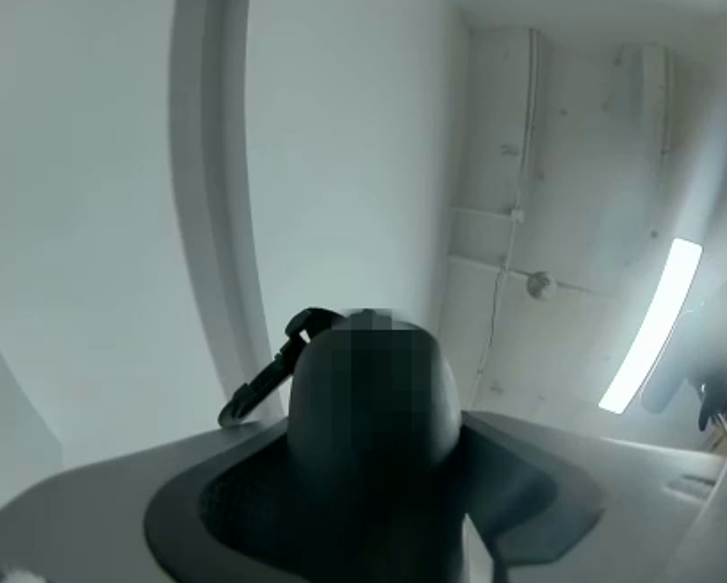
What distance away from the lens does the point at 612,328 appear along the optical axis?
1.571 metres

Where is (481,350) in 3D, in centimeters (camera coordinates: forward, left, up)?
(219.8, -103.6, -52.4)

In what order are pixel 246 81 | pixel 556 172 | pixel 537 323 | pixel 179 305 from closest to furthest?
pixel 246 81, pixel 179 305, pixel 556 172, pixel 537 323

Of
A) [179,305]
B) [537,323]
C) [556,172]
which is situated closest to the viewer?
[179,305]

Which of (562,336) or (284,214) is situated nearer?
(284,214)

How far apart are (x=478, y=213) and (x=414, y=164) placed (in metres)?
0.783

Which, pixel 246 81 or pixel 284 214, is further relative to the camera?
pixel 284 214

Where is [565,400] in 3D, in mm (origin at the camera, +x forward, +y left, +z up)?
(1909, -1766, -977)

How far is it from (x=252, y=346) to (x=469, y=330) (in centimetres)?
181.2

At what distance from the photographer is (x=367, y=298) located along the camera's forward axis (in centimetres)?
134.1

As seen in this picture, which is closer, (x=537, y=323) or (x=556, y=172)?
(x=556, y=172)

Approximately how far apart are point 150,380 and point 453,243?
2035 mm

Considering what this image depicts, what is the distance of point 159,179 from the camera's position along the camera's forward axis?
0.615m

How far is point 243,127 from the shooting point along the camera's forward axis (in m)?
0.624

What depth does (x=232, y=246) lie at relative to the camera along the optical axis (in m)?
0.846

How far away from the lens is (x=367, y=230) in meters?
1.183

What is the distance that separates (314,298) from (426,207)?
0.947m

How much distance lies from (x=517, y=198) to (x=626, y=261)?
0.949 metres

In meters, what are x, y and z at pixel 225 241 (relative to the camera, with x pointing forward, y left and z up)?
(0.836, 0.459, 0.163)

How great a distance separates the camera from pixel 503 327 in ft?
6.892

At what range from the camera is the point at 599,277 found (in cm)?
157.1

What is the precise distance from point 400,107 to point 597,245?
1678 mm

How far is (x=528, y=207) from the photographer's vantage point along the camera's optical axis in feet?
5.784
